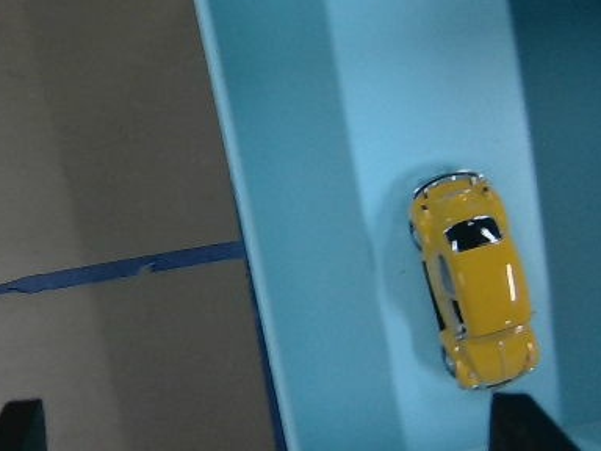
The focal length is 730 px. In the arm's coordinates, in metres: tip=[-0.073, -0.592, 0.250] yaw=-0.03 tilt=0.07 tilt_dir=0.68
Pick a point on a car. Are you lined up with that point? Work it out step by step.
Car: pixel (460, 229)
Spot straight below the gripper: (208, 227)
Error right in the image ≈ 0.125 m
Error up in the image ≈ 0.002 m
Image right, in the arm's axes = (cos(yaw), sin(yaw)) = (cos(-0.03), sin(-0.03)) = (1.000, -0.030)
Image up, in the arm's axes = (-sin(yaw), cos(yaw)) = (0.030, 1.000)
Move = error right * image right + error up * image up = 0.125 * (1.000, -0.030) + 0.002 * (0.030, 1.000) = (0.125, -0.002) m
New position = tip + move = (-0.073, -0.592) + (0.125, -0.002) = (0.052, -0.594) m
Length of the move = sqrt(0.125^2 + (-0.002)^2) = 0.125 m
Lined up (within 0.02 m)? 0.125 >= 0.02, so no
